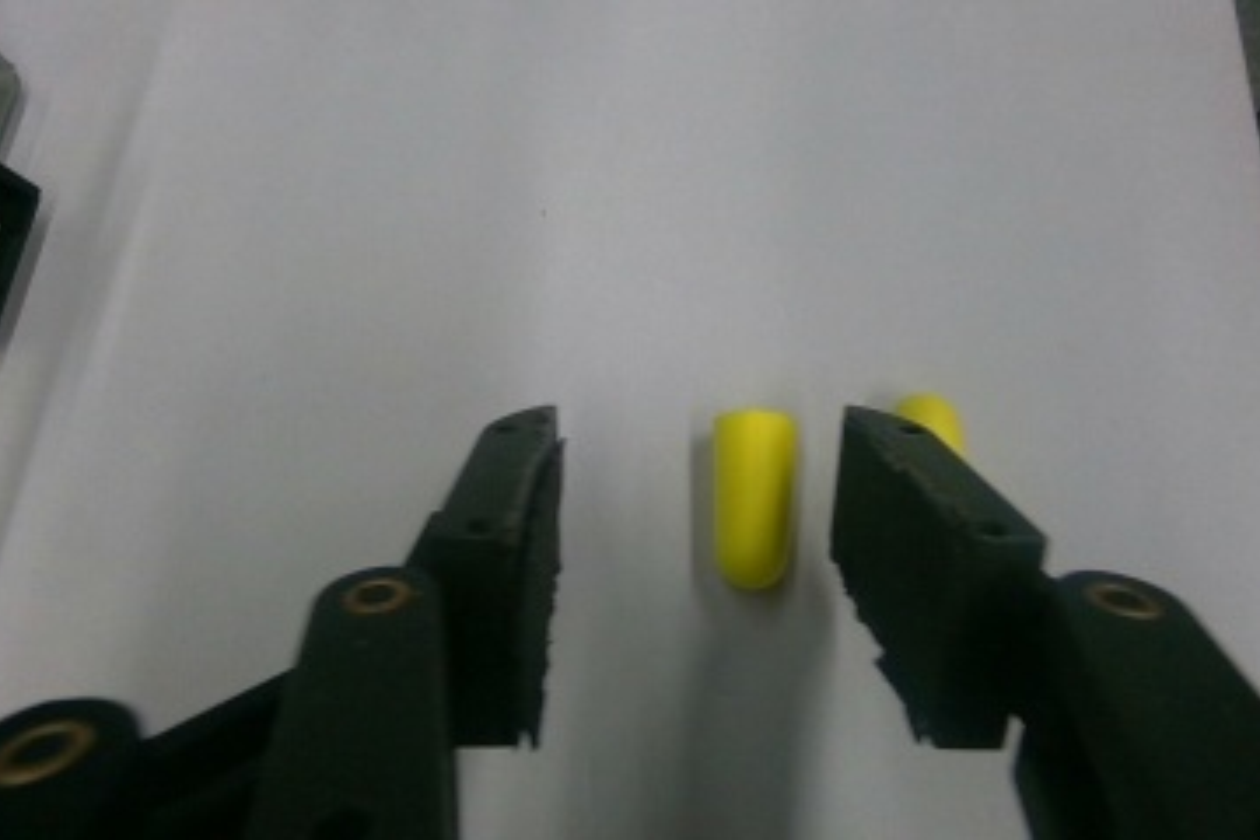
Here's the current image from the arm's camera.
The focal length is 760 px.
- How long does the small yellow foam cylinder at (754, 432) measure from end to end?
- 2.5 cm
